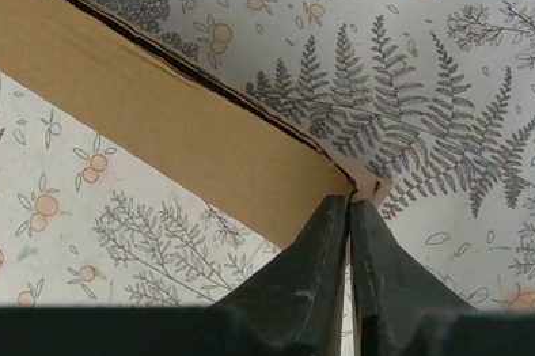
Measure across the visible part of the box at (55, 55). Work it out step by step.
Physical span ≈ 3.3 cm
Endpoints: (34, 91), (91, 0)
Span in the image = sqrt((91 - 34)^2 + (91 - 0)^2) = 107 px
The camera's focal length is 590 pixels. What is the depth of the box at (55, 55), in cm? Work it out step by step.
Distance = focal length * physical span / span in the image = 590 * 3.3 / 107 = 18.2 cm
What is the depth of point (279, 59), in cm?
31.2
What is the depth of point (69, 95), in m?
0.180
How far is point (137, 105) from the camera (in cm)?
17.6
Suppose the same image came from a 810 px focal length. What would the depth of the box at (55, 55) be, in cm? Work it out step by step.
Distance = focal length * physical span / span in the image = 810 * 3.3 / 107 = 25.0 cm
